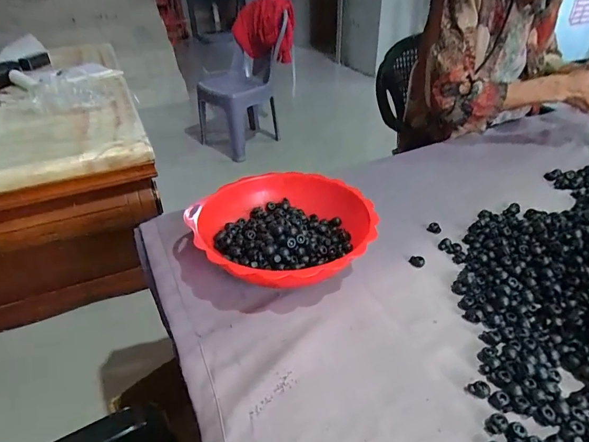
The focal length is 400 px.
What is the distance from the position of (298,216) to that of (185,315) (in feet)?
0.715

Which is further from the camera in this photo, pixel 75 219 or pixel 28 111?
pixel 28 111

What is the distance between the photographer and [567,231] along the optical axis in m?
0.542

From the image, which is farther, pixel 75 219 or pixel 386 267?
pixel 75 219

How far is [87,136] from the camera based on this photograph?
113.4 cm

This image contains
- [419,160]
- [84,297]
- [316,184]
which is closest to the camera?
[316,184]

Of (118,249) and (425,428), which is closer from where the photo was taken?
(425,428)

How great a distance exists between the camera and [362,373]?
16.71 inches

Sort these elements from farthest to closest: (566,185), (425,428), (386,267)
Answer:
(566,185) → (386,267) → (425,428)

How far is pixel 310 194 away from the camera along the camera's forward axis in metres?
0.635

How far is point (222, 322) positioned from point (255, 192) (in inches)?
8.97

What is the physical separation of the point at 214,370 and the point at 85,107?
3.863 ft

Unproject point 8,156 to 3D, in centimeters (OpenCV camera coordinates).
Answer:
(-77.2, -17.5, 106.9)

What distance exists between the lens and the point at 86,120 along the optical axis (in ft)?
4.046

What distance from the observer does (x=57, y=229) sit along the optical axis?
1066 mm

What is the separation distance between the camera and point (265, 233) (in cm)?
53.3

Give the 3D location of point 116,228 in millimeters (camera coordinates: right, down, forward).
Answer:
(-510, 21, 1137)

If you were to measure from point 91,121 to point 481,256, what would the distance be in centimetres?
116.6

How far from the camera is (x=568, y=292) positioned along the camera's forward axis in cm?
48.9

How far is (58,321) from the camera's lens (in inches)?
48.60

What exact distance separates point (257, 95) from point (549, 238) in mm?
1779

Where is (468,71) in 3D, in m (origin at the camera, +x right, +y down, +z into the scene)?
(0.371, -0.319, 0.873)

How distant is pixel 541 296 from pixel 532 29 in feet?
2.560
